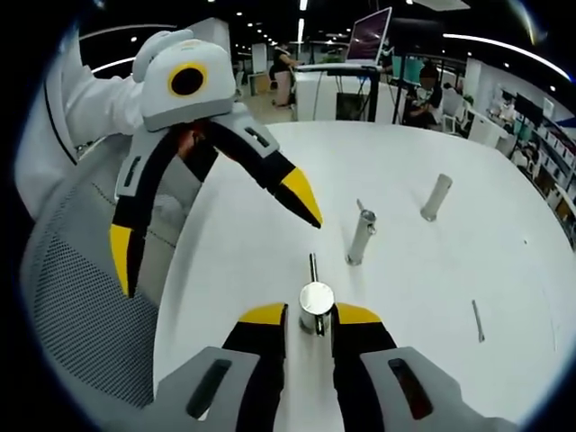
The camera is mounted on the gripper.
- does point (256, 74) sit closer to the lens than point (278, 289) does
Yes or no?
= no
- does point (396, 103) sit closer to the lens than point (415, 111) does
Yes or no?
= yes
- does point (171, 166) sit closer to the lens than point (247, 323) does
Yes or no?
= no
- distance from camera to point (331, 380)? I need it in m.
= 0.109
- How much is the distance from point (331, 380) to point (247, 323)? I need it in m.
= 0.094
